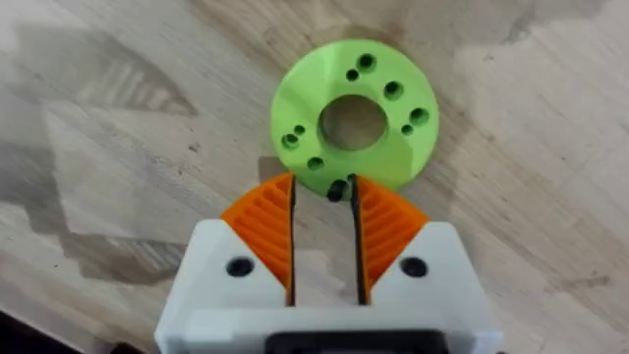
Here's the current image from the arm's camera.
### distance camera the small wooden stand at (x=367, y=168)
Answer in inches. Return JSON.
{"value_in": null}

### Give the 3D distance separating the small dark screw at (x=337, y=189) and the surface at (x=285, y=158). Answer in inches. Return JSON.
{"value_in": 1.3}

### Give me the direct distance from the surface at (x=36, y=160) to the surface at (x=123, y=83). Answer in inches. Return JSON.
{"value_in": 3.5}

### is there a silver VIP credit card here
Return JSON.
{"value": false}

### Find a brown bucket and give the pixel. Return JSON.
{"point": null}

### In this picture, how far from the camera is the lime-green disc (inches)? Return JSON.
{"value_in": 8.0}

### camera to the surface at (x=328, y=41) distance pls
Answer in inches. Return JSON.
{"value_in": 7.4}

